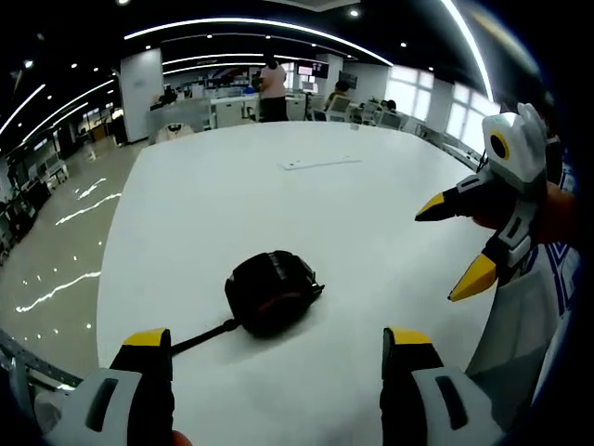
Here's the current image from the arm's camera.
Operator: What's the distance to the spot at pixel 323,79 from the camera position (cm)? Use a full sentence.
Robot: The range from the camera to the spot at pixel 323,79 is 331.6 cm.
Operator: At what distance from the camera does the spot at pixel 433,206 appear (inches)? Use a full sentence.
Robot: The spot at pixel 433,206 appears at a camera distance of 7.3 in.
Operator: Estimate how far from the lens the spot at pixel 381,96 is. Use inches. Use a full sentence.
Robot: Along the camera's viewing axis, the spot at pixel 381,96 is 167.2 in out.
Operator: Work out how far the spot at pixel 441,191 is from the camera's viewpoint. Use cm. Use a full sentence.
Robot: The estimated depth of the spot at pixel 441,191 from the camera is 53.0 cm.
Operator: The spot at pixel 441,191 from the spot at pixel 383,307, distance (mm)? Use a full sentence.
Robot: The vector from the spot at pixel 441,191 to the spot at pixel 383,307 has a length of 579 mm.
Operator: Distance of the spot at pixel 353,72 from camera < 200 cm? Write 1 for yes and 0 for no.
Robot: 0
